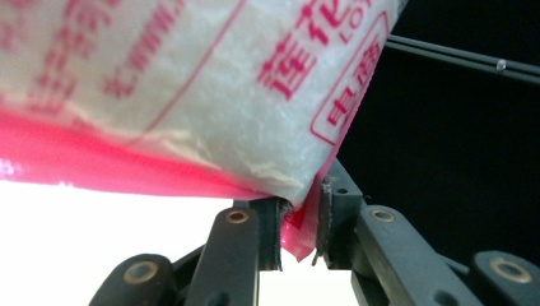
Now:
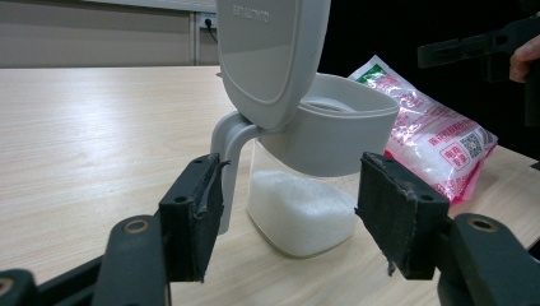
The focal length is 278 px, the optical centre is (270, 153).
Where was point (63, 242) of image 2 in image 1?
out of view
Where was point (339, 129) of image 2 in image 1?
out of view
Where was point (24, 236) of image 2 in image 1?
out of view
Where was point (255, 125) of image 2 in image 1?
out of view
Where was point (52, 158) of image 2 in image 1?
out of view
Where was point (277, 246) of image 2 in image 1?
out of view
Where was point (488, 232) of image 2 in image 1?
on the gripper
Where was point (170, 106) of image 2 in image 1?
out of view
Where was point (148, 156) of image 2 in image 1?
out of view
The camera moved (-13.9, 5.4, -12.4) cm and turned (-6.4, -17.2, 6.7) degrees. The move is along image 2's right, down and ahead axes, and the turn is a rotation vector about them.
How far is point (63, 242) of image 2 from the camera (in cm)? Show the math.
Same point in image 1: out of view, so can't triangulate
Depth by eye ≈ 17.0 cm
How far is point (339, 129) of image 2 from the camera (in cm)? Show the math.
Same point in image 1: out of view, so can't triangulate
Depth by eye ≈ 13.5 cm
